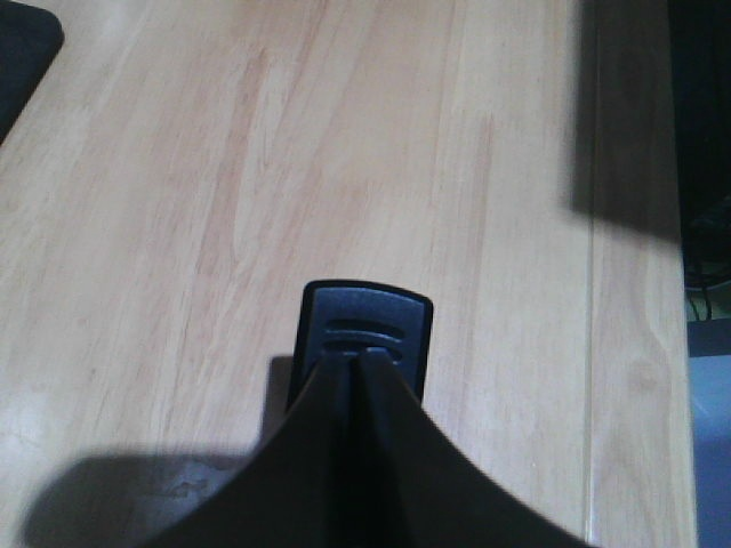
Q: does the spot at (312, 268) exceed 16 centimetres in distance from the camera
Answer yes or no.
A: yes
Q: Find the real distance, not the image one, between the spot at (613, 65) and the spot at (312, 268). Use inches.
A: around 7 inches
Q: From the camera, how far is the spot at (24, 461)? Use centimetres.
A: around 20 centimetres
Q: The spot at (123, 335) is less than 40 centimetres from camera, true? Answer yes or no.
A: yes
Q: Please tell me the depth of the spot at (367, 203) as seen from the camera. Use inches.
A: around 9 inches
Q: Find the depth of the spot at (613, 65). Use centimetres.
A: around 28 centimetres
